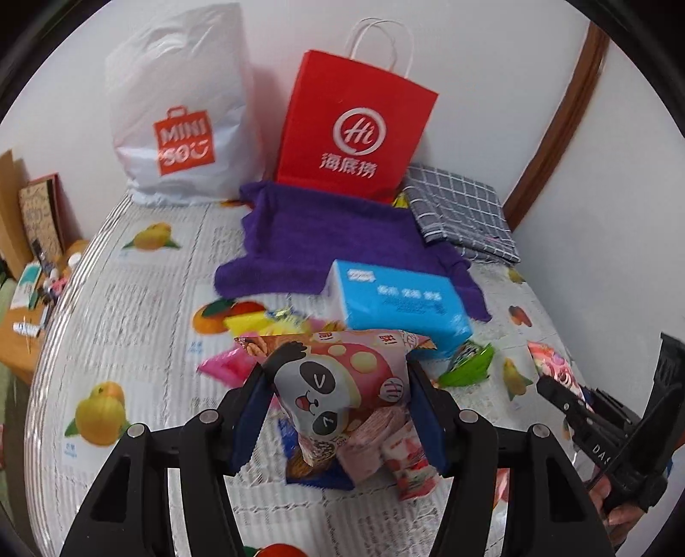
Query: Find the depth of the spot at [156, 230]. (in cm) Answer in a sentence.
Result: Measured from the camera, the spot at [156, 230] is 30.0 cm away.
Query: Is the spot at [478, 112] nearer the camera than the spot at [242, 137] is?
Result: No.
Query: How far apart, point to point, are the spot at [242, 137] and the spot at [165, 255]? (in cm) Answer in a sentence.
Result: The real-world distance between the spot at [242, 137] and the spot at [165, 255] is approximately 19.6 cm.
